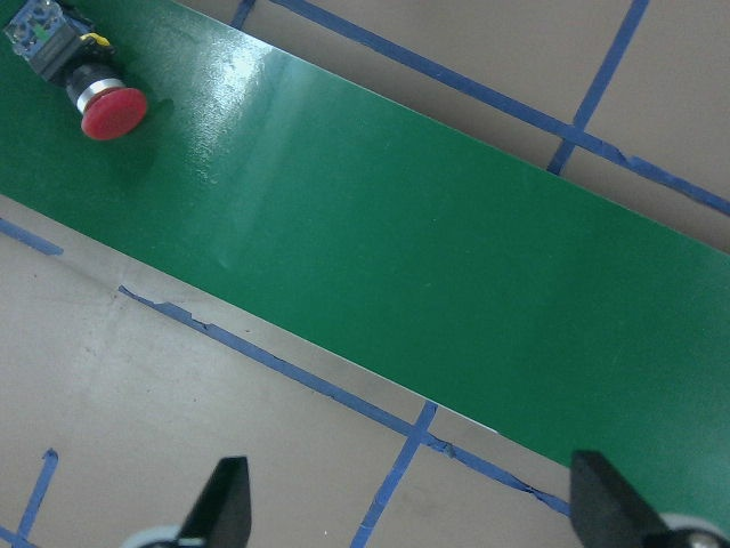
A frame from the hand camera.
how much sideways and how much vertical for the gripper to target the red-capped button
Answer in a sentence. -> Shift 0.153 metres to the left and 0.133 metres up.
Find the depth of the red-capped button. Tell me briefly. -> 0.298 metres or so.
